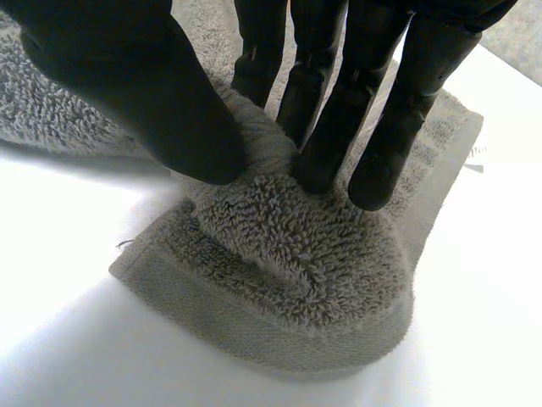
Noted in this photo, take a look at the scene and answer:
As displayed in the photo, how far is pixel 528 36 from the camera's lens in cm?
49.4

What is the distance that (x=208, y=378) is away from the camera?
114 mm

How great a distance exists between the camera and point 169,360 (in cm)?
11.3

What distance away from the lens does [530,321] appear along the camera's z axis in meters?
0.184

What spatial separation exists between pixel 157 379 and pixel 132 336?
17 mm

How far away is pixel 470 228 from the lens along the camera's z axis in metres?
0.216

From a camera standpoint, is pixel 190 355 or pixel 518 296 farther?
pixel 518 296

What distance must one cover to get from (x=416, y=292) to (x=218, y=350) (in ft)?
0.345

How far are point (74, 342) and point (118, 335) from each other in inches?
0.54

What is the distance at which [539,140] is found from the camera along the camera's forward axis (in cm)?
35.8

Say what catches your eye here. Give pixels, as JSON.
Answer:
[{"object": "towel", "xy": [279, 247]}]

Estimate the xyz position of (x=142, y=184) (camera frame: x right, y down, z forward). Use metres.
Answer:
(-0.056, -0.007, 0.149)

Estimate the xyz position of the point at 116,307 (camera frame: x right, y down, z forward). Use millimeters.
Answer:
(-54, 38, 118)

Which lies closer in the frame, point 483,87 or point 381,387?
point 381,387

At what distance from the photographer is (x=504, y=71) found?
48.8 cm

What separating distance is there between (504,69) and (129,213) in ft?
1.900

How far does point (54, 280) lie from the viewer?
0.118 metres

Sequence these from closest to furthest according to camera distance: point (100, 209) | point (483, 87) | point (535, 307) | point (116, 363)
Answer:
point (116, 363) → point (100, 209) → point (535, 307) → point (483, 87)
